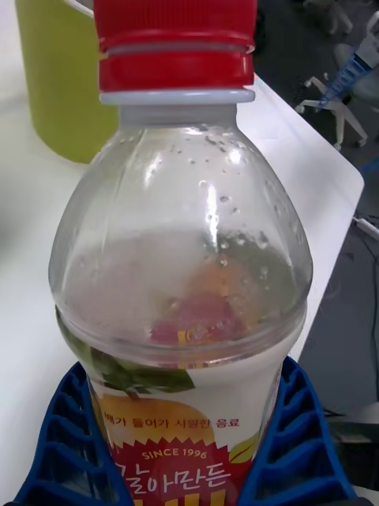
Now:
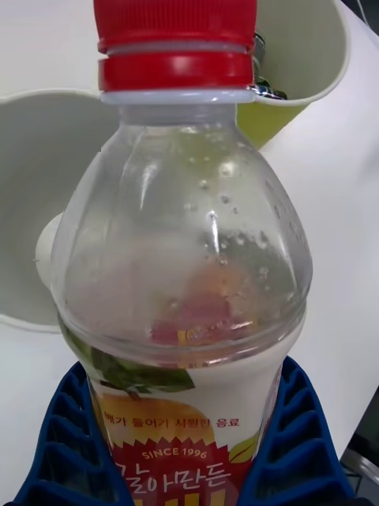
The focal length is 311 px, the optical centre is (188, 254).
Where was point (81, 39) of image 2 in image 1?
out of view
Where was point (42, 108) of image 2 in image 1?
out of view
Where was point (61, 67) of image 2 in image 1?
out of view
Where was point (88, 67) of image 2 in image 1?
out of view
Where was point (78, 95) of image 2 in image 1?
out of view
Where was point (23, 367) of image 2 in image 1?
out of view
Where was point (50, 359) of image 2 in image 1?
out of view
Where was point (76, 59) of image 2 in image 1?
out of view
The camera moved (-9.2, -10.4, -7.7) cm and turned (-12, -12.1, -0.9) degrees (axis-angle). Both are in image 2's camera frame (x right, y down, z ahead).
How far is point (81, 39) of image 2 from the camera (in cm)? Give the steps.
Same point in image 1: out of view, so can't triangulate
Estimated depth ≈ 51.0 cm
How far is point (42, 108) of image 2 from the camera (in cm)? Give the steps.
Same point in image 1: out of view, so can't triangulate
Estimated depth ≈ 24.7 cm
